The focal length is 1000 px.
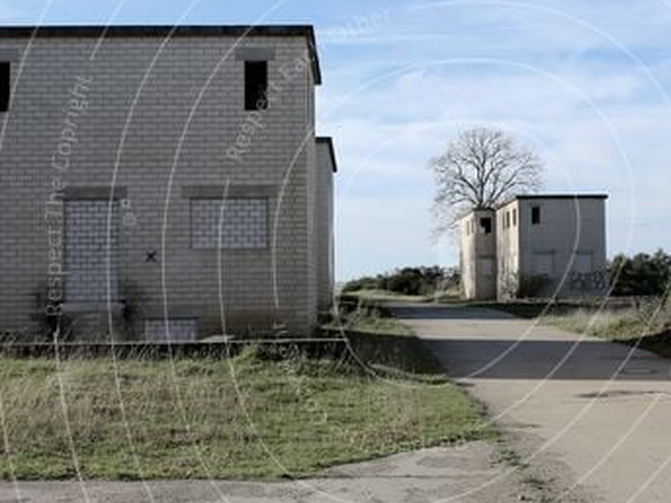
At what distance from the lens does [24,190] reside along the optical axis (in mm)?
19805

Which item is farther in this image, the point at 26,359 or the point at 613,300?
the point at 613,300

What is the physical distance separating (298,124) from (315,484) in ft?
39.5

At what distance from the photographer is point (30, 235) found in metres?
19.8

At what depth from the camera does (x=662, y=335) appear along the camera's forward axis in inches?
872

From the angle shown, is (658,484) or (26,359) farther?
(26,359)

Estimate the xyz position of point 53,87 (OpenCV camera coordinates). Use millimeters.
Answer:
(-5274, -3089, 19887)

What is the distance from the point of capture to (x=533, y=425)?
10811 millimetres

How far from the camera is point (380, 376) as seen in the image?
1529 cm

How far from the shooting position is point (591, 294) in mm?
49233

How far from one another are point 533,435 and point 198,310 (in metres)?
10.1

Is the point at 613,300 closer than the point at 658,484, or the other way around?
the point at 658,484

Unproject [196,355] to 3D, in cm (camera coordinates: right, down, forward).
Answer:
(-231, 176, 1717)

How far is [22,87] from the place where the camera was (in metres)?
19.9

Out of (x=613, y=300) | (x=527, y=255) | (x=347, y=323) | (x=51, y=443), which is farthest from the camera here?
(x=527, y=255)

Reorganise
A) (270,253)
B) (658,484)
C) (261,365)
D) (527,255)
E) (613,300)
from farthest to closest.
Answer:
(527,255) → (613,300) → (270,253) → (261,365) → (658,484)

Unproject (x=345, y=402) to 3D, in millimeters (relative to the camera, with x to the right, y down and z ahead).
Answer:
(133, 1889, 12478)

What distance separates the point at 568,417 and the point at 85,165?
11.7 m

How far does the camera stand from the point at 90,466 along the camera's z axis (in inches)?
335

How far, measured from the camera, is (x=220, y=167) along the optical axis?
1913 centimetres

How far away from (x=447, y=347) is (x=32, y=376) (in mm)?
10820

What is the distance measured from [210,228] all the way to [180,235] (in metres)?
0.58

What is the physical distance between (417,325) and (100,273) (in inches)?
572
